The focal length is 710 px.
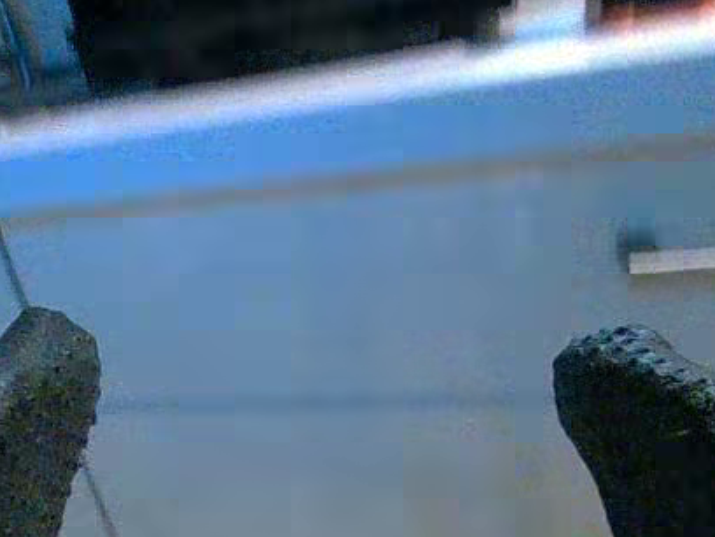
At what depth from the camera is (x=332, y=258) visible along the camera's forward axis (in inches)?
14.34

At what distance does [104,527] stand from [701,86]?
0.45 m

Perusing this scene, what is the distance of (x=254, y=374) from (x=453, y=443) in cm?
11.8

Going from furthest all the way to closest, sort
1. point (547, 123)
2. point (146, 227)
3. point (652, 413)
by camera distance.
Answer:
point (146, 227), point (547, 123), point (652, 413)

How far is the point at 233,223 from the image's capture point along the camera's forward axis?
0.36 meters

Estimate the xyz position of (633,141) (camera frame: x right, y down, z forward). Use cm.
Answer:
(11.5, -5.3, 31.1)

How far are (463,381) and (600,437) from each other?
11.39 inches

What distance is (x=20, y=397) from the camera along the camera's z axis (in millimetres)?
73

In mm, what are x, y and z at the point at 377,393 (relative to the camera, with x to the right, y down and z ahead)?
(10, 70, 393)

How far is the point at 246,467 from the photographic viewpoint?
43.3cm

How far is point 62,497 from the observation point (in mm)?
82

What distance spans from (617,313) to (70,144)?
0.29m

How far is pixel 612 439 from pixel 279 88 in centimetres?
34.0

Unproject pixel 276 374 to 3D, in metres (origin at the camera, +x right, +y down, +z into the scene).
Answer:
(-0.047, 0.061, 0.399)

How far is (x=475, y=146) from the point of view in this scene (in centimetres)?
32.3

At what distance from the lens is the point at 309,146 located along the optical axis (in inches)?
13.21

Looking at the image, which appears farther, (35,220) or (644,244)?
(35,220)

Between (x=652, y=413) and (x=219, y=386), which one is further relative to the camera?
(x=219, y=386)

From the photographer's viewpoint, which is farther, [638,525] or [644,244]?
[644,244]

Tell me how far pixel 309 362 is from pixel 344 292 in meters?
0.05

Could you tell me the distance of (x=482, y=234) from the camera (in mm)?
345

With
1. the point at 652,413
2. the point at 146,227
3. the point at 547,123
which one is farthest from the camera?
the point at 146,227

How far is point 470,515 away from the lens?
1.367 feet
